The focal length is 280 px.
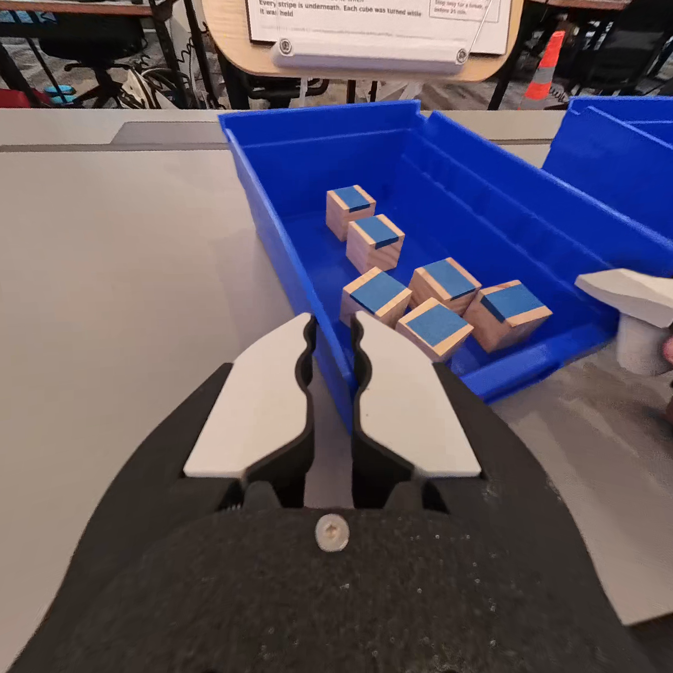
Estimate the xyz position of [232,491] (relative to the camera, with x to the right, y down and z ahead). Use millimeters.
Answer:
(-22, 33, 61)

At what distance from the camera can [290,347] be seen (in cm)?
10.1

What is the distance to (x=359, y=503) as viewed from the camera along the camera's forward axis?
0.550ft

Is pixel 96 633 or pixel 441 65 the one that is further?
pixel 441 65

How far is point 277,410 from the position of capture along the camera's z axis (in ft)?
0.25

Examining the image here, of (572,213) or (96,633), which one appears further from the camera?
(572,213)

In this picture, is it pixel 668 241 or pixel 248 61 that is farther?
pixel 248 61

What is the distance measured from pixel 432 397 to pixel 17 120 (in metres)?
0.77

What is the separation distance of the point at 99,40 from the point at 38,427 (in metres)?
2.60

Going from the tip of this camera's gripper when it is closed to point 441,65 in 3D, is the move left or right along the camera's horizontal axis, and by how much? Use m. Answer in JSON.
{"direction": "right", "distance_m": 0.116}

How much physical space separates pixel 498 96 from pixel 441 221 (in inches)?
116.70

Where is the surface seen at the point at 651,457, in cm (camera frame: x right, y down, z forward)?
(21.4, 8.3, 19.2)

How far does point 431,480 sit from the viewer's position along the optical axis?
62 millimetres

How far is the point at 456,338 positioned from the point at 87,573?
0.20 meters

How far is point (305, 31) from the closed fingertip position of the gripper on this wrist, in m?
0.34

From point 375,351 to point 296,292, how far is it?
94mm

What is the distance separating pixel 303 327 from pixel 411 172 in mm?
294

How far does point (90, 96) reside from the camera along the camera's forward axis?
215.5 centimetres

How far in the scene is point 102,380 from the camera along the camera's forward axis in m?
0.21

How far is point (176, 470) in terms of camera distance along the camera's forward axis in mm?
63

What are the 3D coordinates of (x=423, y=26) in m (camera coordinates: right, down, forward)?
(0.094, -0.332, 0.302)

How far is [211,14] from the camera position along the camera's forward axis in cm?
27.6

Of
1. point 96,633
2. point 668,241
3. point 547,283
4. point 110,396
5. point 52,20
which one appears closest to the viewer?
point 96,633

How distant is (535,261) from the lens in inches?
9.02

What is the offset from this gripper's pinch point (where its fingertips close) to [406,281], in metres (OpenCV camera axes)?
(0.070, -0.045, 0.135)

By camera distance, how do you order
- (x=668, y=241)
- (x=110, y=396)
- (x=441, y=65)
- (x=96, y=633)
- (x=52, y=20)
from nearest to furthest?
(x=96, y=633)
(x=668, y=241)
(x=110, y=396)
(x=441, y=65)
(x=52, y=20)

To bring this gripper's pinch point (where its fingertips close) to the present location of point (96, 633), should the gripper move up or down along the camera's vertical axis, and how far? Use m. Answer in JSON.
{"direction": "down", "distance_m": 0.050}
